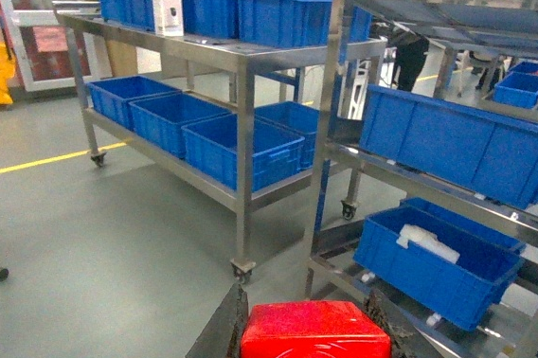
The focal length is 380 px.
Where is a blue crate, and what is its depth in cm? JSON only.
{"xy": [512, 159], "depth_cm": 80.9}
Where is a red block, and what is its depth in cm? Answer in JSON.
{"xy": [316, 356], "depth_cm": 7.5}
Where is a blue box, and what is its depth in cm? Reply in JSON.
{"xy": [459, 290], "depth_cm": 105.5}
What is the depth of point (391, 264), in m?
1.202
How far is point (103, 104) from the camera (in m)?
2.076
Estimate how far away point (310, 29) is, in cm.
130.9
